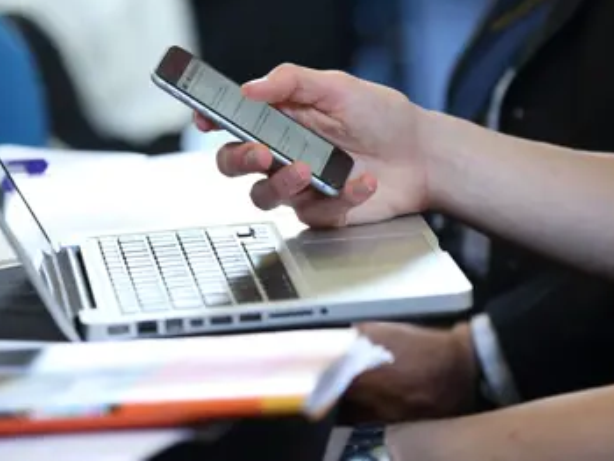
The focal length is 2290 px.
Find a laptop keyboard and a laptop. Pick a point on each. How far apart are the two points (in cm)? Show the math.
Laptop keyboard: at (197, 269), depth ≈ 131.6 cm
Laptop: at (178, 258), depth ≈ 133.7 cm
Gap across the image ≈ 1.3 cm
Depth gap = 133.7 − 131.6 = 2.1 cm
Total distance = √(gap across the image² + depth gap²) = √(1.3² + 2.1²) = 2.5 cm
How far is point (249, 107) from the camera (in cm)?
138.0
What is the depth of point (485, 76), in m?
1.882
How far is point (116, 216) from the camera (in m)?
1.448
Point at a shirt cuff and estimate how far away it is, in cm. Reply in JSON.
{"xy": [493, 363], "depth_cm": 166.8}
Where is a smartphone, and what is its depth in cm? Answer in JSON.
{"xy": [251, 118], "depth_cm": 137.8}
